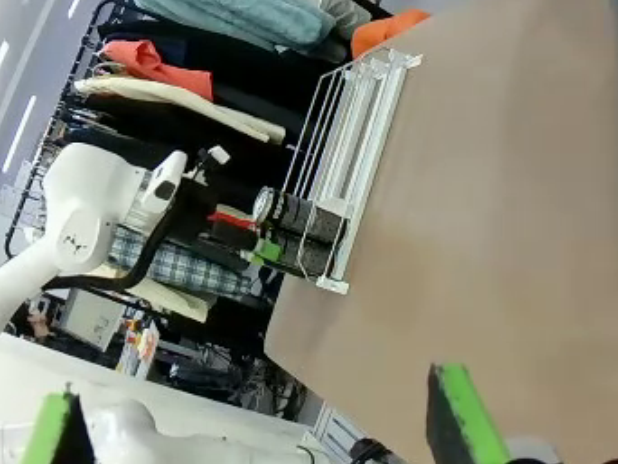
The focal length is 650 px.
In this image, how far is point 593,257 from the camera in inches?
19.88

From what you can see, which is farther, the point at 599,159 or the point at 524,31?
the point at 524,31

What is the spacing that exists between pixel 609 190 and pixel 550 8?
0.26 metres

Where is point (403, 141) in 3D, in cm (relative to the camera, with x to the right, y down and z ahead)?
(13.6, -12.8, 92.4)

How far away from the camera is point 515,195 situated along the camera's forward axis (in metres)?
0.63

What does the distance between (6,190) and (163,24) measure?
3464 mm

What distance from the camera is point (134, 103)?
1.90 m

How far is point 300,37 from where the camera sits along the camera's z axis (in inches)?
89.37

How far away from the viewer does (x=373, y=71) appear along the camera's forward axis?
3.631 ft

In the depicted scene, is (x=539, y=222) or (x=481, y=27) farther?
(x=481, y=27)

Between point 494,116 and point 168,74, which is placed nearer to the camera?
point 494,116

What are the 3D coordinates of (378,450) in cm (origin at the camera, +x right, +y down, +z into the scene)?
(10.7, 33.4, 95.9)

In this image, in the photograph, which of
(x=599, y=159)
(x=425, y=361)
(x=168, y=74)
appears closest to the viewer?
(x=599, y=159)

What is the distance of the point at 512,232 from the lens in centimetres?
62.2

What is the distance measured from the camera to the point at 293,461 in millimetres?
1072

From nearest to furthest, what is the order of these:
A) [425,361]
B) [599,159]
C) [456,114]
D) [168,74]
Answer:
[599,159], [425,361], [456,114], [168,74]

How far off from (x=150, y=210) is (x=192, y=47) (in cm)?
148.5

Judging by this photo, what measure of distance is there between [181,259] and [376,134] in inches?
43.42

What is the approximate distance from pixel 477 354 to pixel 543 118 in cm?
24.3

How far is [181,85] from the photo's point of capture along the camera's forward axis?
197.8 centimetres

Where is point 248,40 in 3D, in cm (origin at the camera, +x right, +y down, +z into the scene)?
(-21.4, -68.3, 226.3)

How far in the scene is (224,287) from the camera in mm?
1997

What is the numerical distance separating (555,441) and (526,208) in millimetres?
233
